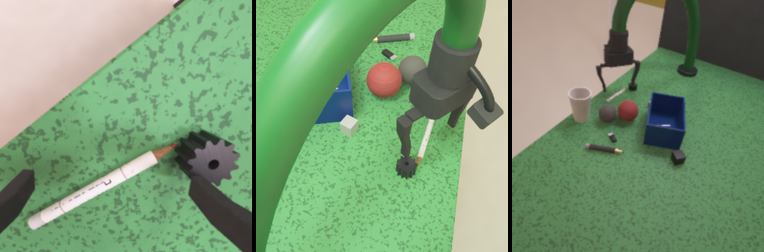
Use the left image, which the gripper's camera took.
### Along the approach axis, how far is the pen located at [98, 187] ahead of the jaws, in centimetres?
1.1 centimetres

